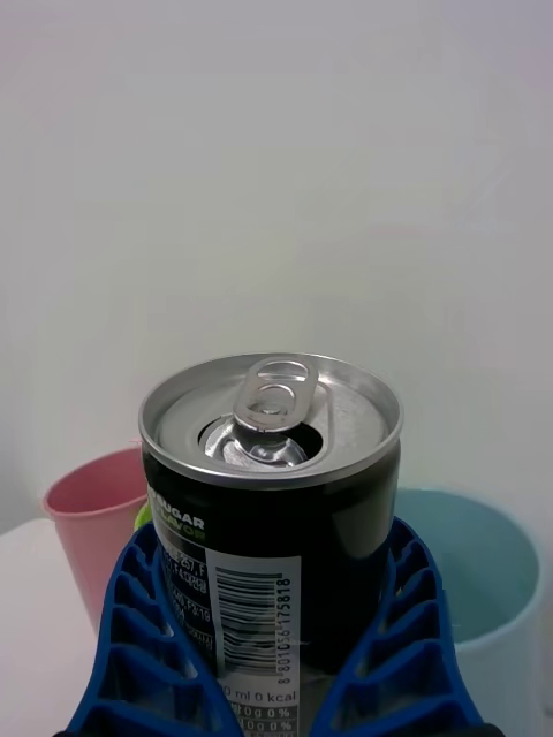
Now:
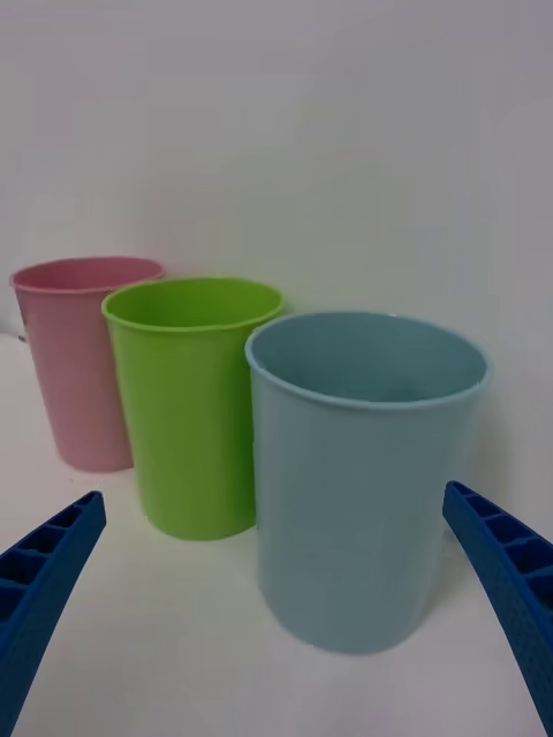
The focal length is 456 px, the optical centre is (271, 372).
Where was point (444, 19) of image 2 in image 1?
[405, 222]
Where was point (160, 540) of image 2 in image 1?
out of view
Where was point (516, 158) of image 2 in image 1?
[507, 327]
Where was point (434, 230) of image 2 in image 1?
[445, 396]
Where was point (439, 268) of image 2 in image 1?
[459, 431]
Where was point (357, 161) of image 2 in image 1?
[355, 342]
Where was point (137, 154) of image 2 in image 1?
[149, 350]
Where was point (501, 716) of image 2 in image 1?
out of view
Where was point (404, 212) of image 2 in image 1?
[411, 382]
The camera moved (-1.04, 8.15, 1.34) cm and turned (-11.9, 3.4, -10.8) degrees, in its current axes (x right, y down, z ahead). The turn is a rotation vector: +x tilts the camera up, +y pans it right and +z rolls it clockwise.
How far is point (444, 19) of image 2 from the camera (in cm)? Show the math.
Match in image 1: (405, 222)
Lens distortion: too large to triangulate
Depth ≈ 31.5 cm
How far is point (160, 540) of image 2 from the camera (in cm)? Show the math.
Match in image 1: out of view, so can't triangulate
Depth ≈ 44.4 cm
